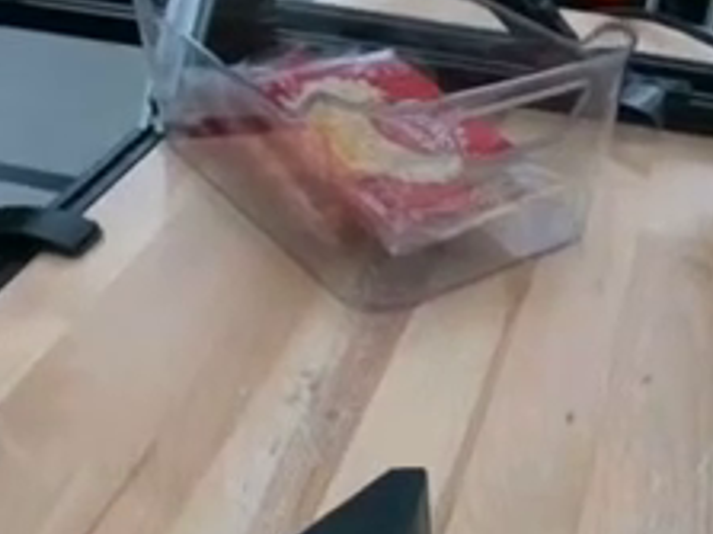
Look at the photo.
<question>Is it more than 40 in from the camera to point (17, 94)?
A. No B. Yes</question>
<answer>B.</answer>
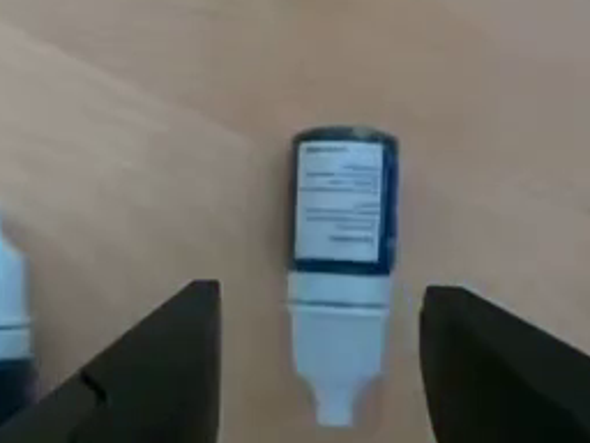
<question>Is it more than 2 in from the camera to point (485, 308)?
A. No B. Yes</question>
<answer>B.</answer>
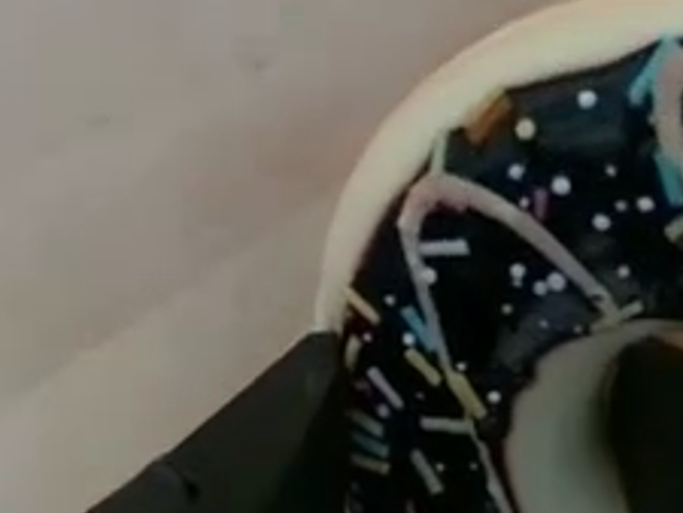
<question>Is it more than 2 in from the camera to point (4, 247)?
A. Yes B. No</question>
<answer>A.</answer>
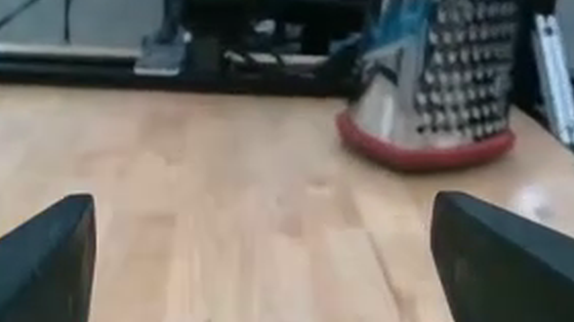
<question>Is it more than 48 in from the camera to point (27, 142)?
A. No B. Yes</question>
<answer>A.</answer>
